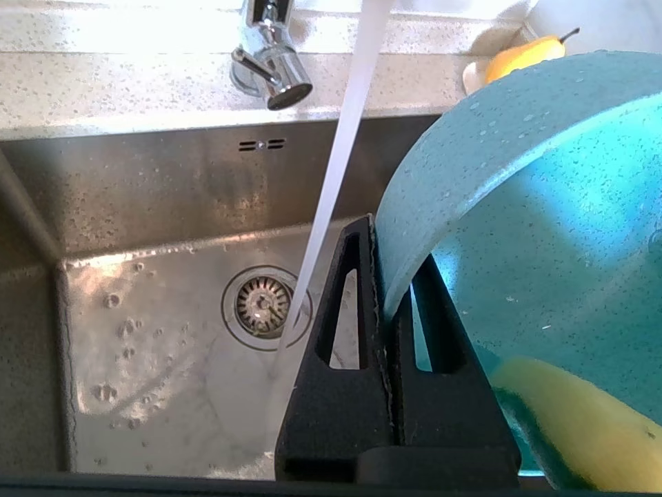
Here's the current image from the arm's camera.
> Range to the bowl at pixel (614,241) (cm)? Use a full sentence.
The bowl at pixel (614,241) is at a depth of 16.3 cm.
> distance the bowl at pixel (614,241) and the drain strainer at pixel (264,306)
[cm] Use a full sentence.
Measured in 3D, the distance from the bowl at pixel (614,241) to the drain strainer at pixel (264,306) is 46.7 cm.
> Give the depth of the drain strainer at pixel (264,306) relative to the camera. [cm] Use a full sentence.
The z-distance from the camera to the drain strainer at pixel (264,306) is 58.2 cm.
